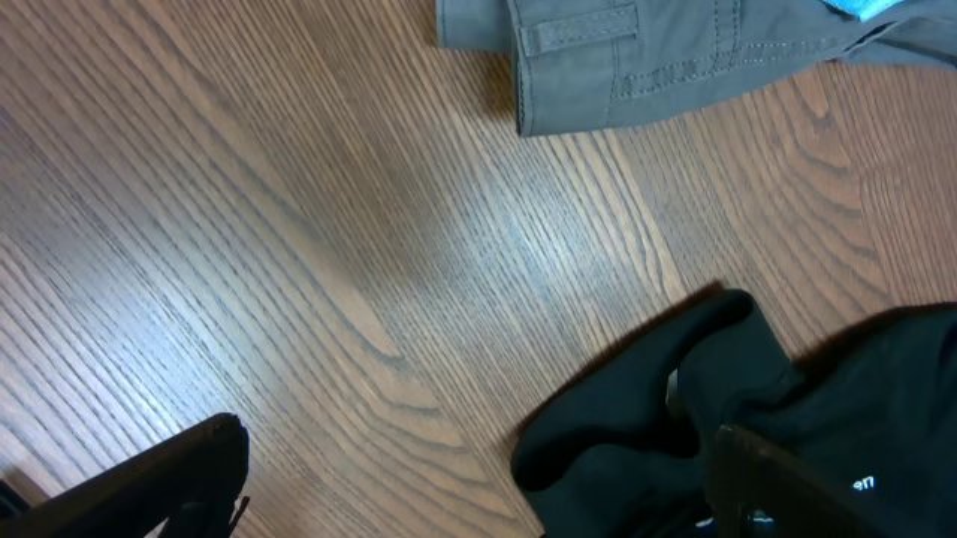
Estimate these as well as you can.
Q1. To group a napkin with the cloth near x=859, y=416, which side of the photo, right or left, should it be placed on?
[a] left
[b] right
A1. b

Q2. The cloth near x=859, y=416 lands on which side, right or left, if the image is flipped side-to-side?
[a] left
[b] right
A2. a

